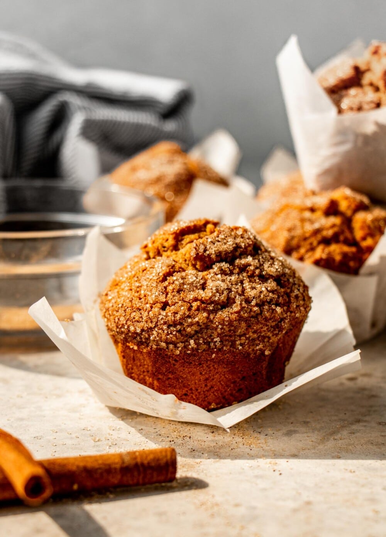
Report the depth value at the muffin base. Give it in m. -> 0.348 metres
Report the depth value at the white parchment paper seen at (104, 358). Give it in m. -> 0.377 metres
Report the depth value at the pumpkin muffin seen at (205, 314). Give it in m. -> 0.340 metres
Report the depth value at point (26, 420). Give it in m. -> 0.350 metres
